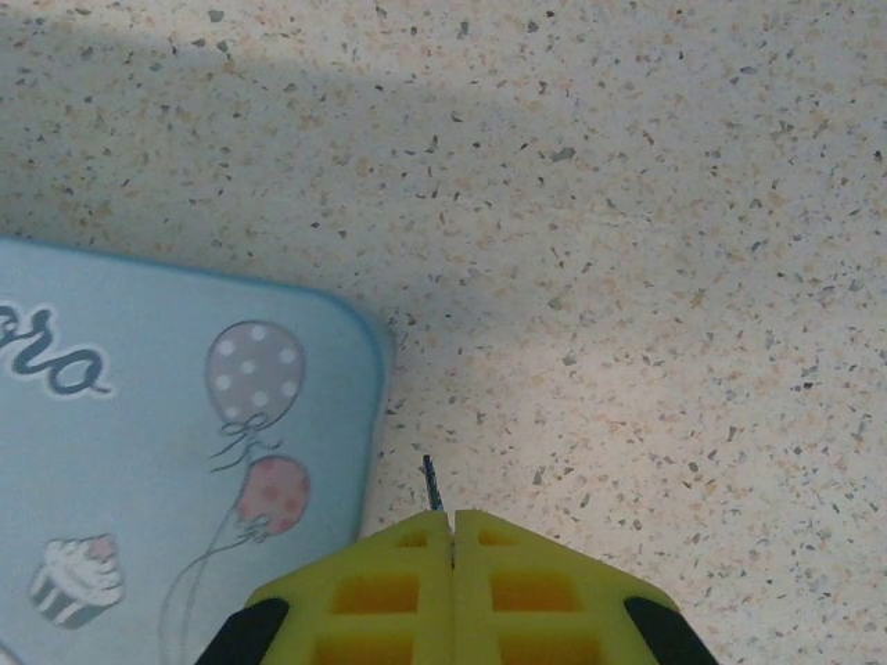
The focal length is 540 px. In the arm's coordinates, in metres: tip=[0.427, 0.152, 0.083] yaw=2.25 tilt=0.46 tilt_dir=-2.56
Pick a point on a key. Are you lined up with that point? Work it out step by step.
Key: at (431, 485)
Where the gripper would land: (441, 454)
Error right in the picture ≈ -0.003 m
Error up in the picture ≈ -0.008 m
Picture right, in the arm's axes = (cos(yaw), sin(yaw)) = (cos(2.25), sin(2.25)) = (-0.628, 0.778)
Picture up, in the arm's axes = (-sin(yaw), cos(yaw)) = (-0.778, -0.628)
Move = error right * picture right + error up * picture up = -0.003 * (-0.628, 0.778) + (-0.008) * (-0.778, -0.628) = (0.008, 0.003) m
Goal = tip + move = (0.427, 0.152) + (0.008, 0.003) = (0.435, 0.155) m
Distance to move = sqrt(0.008^2 + 0.003^2) = 0.009 m
Lined up (within 0.02 m)? 0.009 < 0.02, so yes
